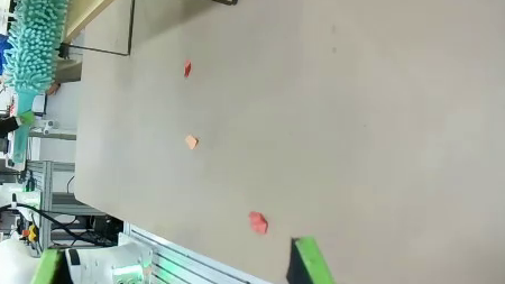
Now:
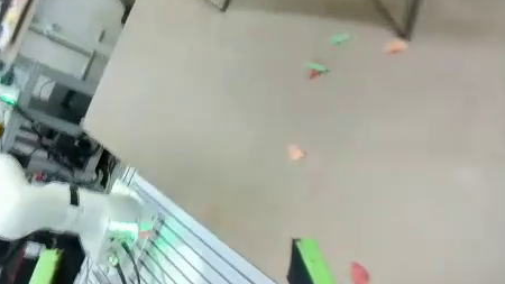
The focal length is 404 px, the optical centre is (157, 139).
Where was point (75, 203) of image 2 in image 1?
[77, 262]
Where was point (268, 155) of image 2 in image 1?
[179, 155]
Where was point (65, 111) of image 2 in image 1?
hidden
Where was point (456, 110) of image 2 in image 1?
[285, 38]
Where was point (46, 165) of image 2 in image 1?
hidden
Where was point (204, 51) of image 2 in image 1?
[126, 93]
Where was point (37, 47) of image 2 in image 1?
[50, 149]
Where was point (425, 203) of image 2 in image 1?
[288, 133]
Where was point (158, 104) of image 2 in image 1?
[111, 153]
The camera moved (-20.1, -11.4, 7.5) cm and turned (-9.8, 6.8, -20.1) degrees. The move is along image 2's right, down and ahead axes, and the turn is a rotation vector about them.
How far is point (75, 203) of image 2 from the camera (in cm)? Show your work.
Match in image 1: (77, 262)
Lens distortion: too large to triangulate
Depth by eye: about 92.5 cm
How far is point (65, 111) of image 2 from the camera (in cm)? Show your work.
Match in image 1: hidden, so can't triangulate
Depth by eye: about 255.9 cm
